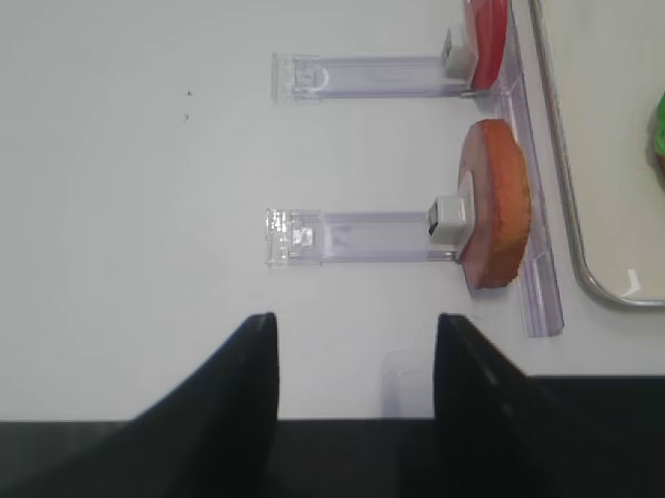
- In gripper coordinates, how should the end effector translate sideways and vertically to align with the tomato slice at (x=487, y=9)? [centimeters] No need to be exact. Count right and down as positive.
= 9, -6
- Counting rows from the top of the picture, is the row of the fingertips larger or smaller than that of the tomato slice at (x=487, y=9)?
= larger
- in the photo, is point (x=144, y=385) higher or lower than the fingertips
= lower
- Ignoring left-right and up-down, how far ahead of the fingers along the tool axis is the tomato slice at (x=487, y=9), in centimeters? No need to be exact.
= 27
